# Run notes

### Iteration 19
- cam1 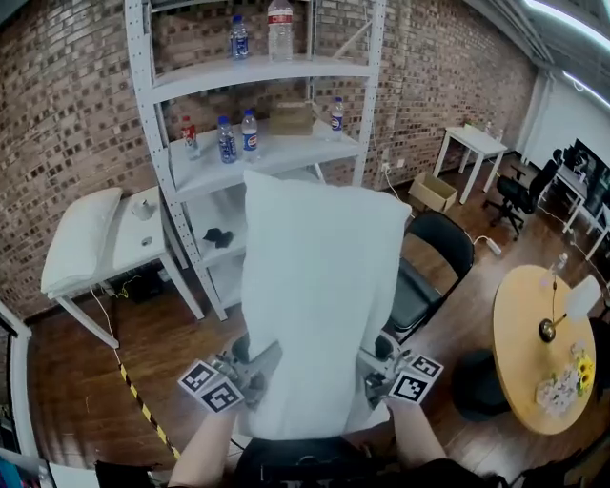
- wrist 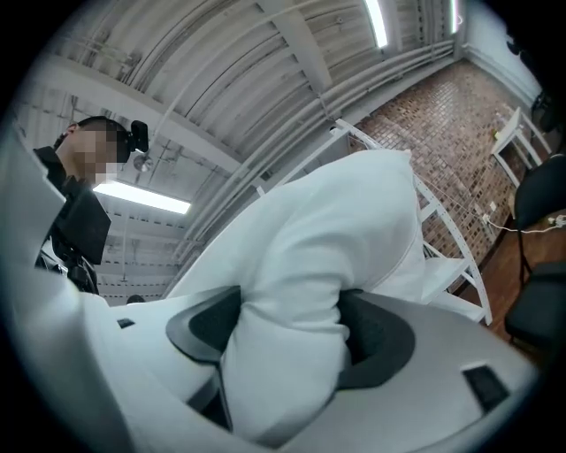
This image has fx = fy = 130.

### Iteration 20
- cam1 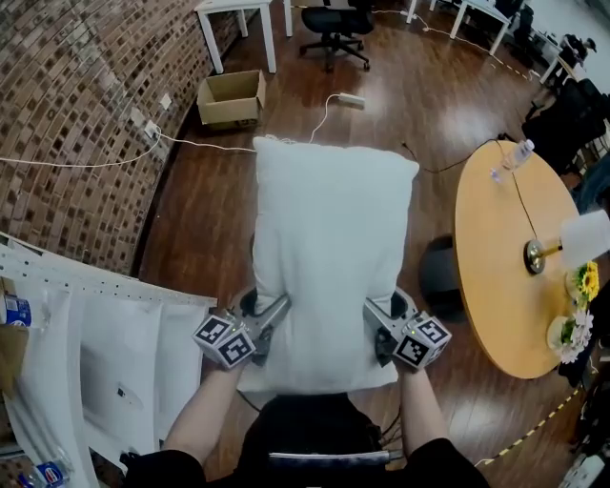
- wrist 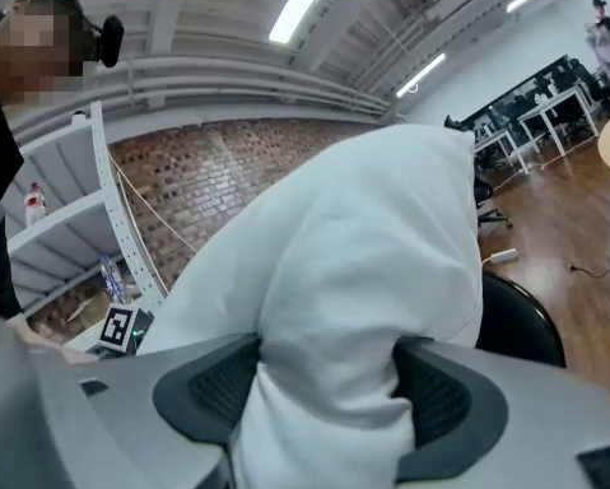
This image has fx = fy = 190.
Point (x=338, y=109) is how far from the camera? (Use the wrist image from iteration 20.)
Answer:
298 cm
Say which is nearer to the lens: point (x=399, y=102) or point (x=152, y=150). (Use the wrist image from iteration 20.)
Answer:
Point (x=152, y=150)
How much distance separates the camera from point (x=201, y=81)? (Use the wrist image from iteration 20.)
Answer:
124 cm
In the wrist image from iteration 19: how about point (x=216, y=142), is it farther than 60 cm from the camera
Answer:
Yes
